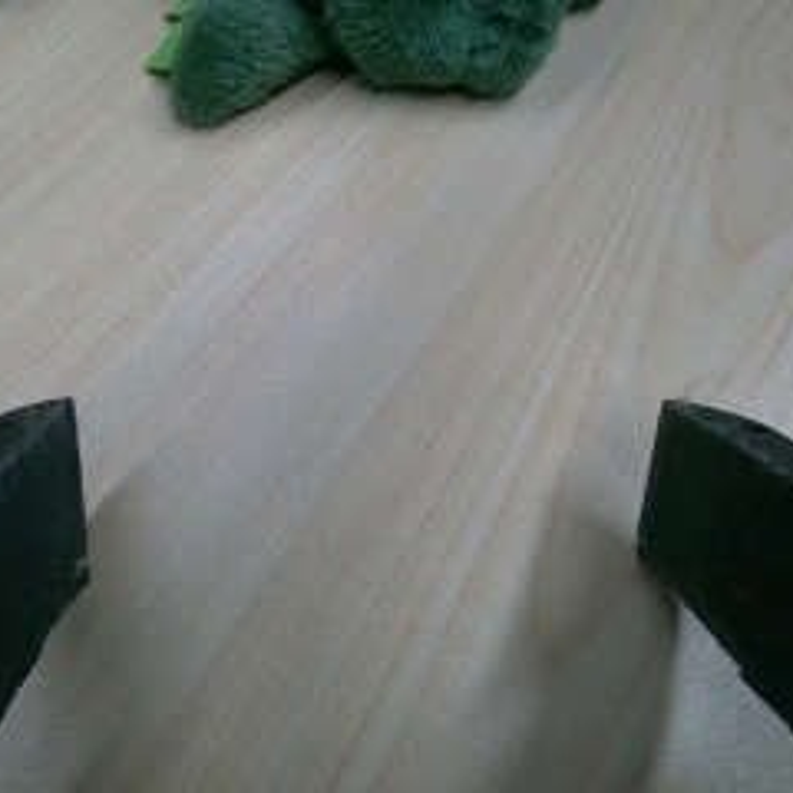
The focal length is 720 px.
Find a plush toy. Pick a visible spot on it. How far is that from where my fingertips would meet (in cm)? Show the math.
Where the fingertips would meet: at (362, 444), depth ≈ 11.4 cm
Plush toy: at (246, 47), depth ≈ 13.8 cm
Ahead = object depth − fingertip depth = 13.8 − 11.4 = 2.4 cm
Right of the fingertips ≈ -2.0 cm
Down from the fingertips ≈ -7.5 cm
Total distance = √(ahead² + right² + down²) = √(2.4² + (-2.0)² + (-7.5)²) = 8.1 cm
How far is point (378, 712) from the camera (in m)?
0.093
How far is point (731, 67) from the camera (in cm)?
15.3
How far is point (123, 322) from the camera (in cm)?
12.2
